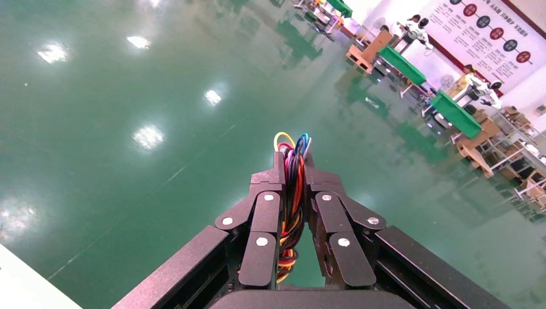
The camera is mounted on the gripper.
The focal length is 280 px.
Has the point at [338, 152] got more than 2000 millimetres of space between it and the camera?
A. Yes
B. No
A.
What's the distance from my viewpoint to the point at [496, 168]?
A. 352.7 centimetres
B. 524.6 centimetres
B.
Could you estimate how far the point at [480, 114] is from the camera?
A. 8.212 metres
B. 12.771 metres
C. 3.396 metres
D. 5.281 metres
D.
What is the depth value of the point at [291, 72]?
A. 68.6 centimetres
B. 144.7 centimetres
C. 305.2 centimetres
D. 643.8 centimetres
C.
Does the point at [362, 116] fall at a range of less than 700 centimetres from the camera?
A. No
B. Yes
B.
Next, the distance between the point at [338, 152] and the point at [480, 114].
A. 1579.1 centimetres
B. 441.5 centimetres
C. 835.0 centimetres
B.
